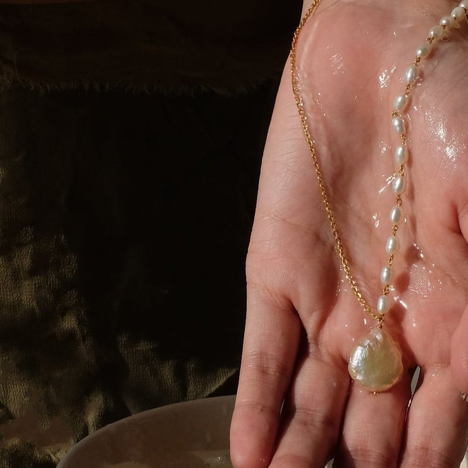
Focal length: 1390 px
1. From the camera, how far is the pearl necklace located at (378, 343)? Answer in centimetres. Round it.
44
